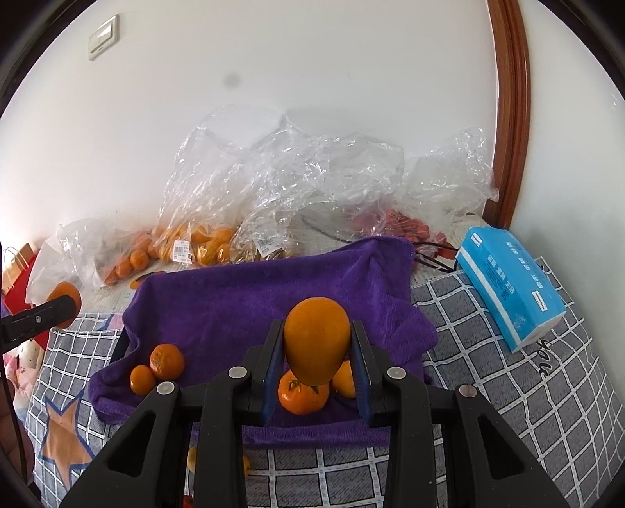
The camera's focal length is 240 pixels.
Q1. how far away is pixel (187, 158) from pixel (395, 229)
(A) 1154 millimetres
(B) 616 millimetres
(C) 2164 millimetres
(D) 329 millimetres
A1. D

Q2. What's the range from the camera to pixel (395, 229)?
(A) 732 millimetres
(B) 1592 millimetres
(C) 154 millimetres
(D) 336 millimetres
A2. D

Q3. What is the depth value of pixel (364, 364)?
(A) 85 millimetres
(B) 58 millimetres
A3. A

Q4. which is deeper pixel (187, 158) or pixel (325, 113)
(A) pixel (325, 113)
(B) pixel (187, 158)
A4. A

Q5. please estimate depth for pixel (278, 287)
(A) 197 millimetres
(B) 82 millimetres
(C) 306 millimetres
(D) 127 millimetres
A5. C

Q6. Checking: how far is pixel (310, 221) from my camera right now?
(A) 315 millimetres
(B) 656 millimetres
(C) 73 millimetres
(D) 151 millimetres
A6. A

Q7. What's the camera depth reading for pixel (147, 115)?
(A) 552 millimetres
(B) 296 millimetres
(C) 1032 millimetres
(D) 158 millimetres
A7. B

